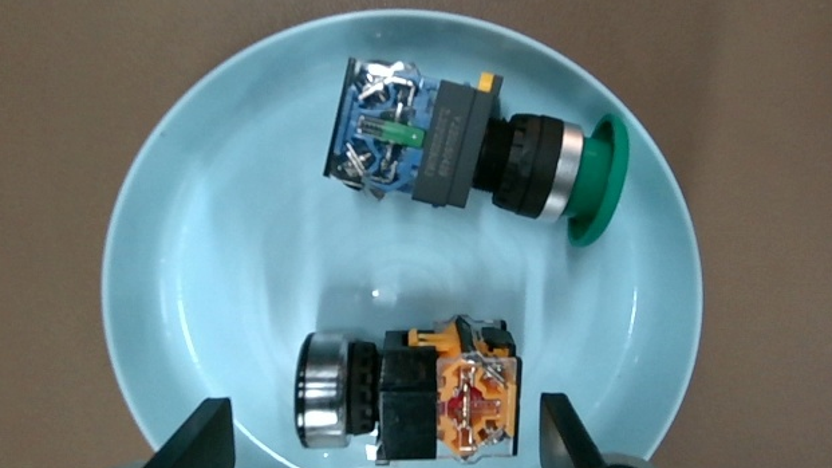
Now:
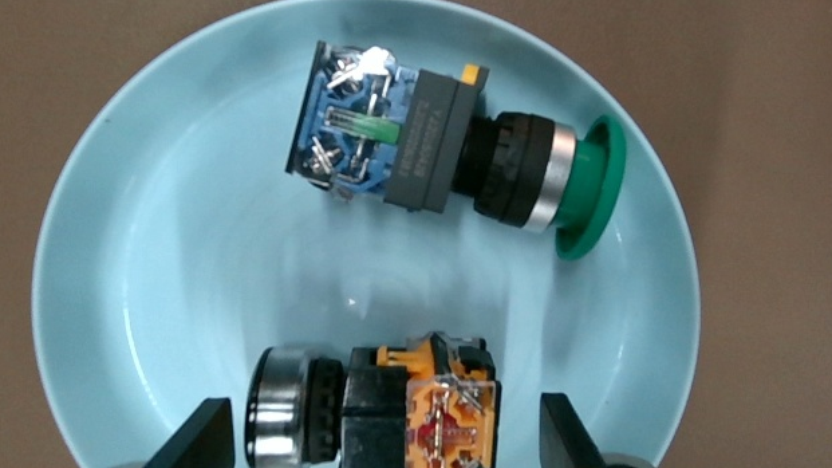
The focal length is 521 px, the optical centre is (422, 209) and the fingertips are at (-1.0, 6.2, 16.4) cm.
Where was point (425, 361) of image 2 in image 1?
[452, 341]
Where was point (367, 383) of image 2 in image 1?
[400, 362]
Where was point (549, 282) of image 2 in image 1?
[563, 267]
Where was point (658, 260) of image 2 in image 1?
[662, 244]
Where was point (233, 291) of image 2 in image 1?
[276, 283]
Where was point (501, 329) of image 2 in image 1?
[520, 310]
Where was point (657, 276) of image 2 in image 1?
[661, 259]
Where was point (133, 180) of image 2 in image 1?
[184, 186]
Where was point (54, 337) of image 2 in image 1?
[121, 328]
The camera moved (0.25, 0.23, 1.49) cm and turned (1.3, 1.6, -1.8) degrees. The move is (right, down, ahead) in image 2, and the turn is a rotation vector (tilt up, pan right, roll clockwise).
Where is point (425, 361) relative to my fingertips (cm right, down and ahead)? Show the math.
Match in image 1: (452, 341)
Lens distortion: small
With the camera's turn undone = (452, 341) rotated by (-1.3, -1.6, 1.8) degrees = (433, 354)
Shift in x = 433 − 425 = 8 px, too small to triangulate
Depth ≈ 14.7 cm
Right of the camera = (x − centre x) × depth / focal length = (425 − 422) × 14.7 / 521 = 0.1 cm
Down from the camera = (y − centre y) × depth / focal length = (361 − 209) × 14.7 / 521 = 4.3 cm
From the fingertips = (right, down, depth) − fingertips = (0.1, 4.3, 14.7) − (-1.0, 6.2, 16.4) = (1.1, -1.9, -1.7) cm
Between the fingers? no
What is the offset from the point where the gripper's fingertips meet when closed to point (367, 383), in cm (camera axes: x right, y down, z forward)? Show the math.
Match in image 1: (400, 362)
Lens distortion: small
With the camera's turn undone = (400, 362) rotated by (-1.3, -1.6, 1.8) degrees = (380, 374)
Shift in x = 380 − 367 = 13 px
Pixels from centre = 380 − 422 = -42 px
Depth = (focal length × move right − pixels from centre × move ahead) / shift = (521 × 0.25 − (-42) × 1.49) / 13 = (130.25 − (-62.58)) / 13 = 192.83 / 13 = 14.8 cm
Right of the camera = (x − centre x) × depth / focal length = (367 − 422) × 14.8 / 521 = -1.6 cm
Down from the camera = (y − centre y) × depth / focal length = (383 − 209) × 14.8 / 521 = 4.9 cm
From the fingertips = (right, down, depth) − fingertips = (-1.6, 4.9, 14.8) − (-1.0, 6.2, 16.4) = (-0.6, -1.3, -1.6) cm
Between the fingers? maybe
